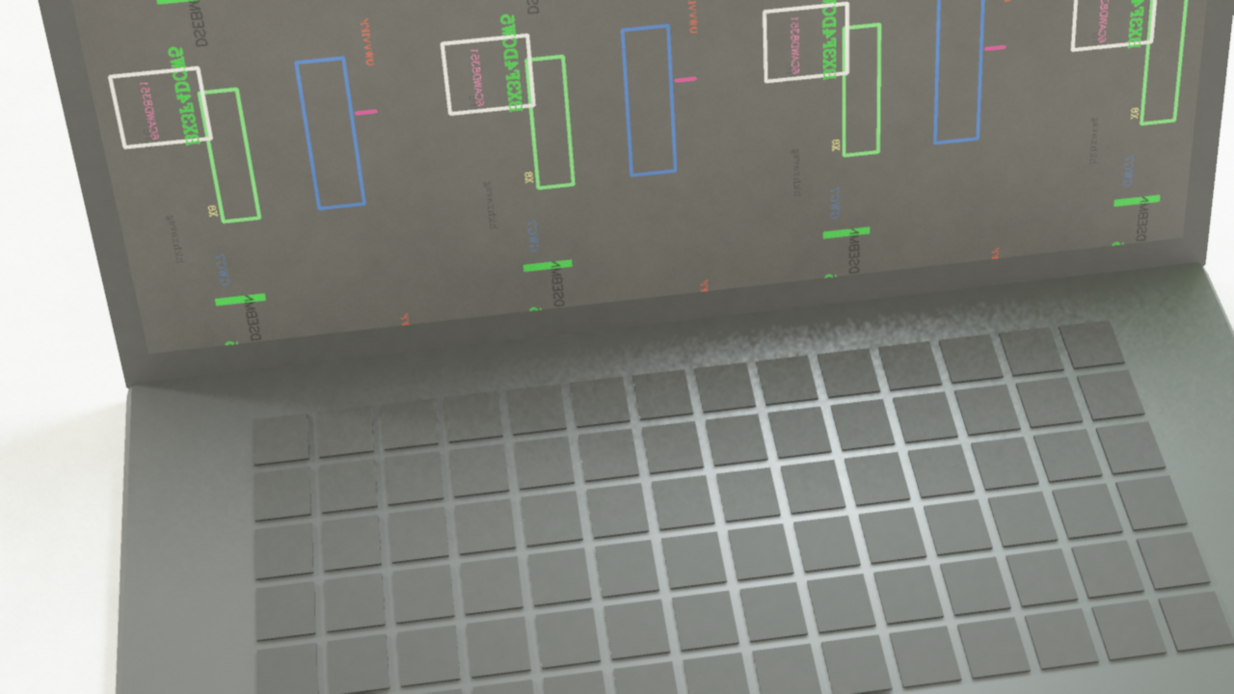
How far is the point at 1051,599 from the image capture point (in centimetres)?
47.1

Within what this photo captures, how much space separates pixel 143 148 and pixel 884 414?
0.748 ft

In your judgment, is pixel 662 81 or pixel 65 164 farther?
pixel 65 164

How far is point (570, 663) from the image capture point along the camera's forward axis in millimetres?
460

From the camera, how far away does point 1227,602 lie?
1.546 feet

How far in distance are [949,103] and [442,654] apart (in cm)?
21.8

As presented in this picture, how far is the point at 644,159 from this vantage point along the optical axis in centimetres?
50.3

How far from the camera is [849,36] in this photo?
1.617 feet

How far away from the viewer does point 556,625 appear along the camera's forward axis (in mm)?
467

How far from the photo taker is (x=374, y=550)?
481 mm

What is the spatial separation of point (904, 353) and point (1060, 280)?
0.060 meters

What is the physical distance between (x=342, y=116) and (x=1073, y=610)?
9.70 inches

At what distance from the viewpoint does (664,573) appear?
47.7 cm

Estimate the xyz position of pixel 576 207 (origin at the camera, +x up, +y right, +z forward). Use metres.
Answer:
(0.041, -0.012, 0.507)

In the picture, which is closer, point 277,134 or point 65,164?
point 277,134

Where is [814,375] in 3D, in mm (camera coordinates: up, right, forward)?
(-9, 60, 517)

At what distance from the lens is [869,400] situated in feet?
1.675

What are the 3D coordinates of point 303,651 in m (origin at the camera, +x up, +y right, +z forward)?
(-0.082, -0.085, 0.462)

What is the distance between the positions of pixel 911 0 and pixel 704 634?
0.623 feet

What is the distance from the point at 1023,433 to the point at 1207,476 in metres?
0.053
